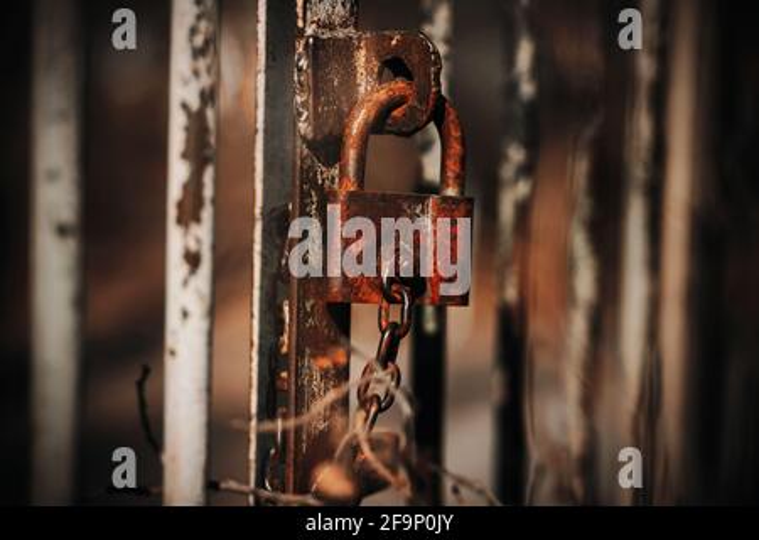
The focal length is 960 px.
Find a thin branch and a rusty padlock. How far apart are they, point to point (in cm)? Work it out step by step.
Thin branch: at (145, 410), depth ≈ 42.2 cm
Rusty padlock: at (398, 211), depth ≈ 34.9 cm
Offset across the image ≈ 13.8 cm
Depth offset = 42.2 − 34.9 = 7.3 cm
Straight-line distance = √(offset across the image² + depth offset²) = √(13.8² + 7.3²) = 15.6 cm
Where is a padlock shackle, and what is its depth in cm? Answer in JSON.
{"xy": [378, 115], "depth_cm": 36.3}
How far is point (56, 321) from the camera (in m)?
0.43
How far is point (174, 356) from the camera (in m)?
0.39
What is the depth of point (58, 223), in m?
0.42
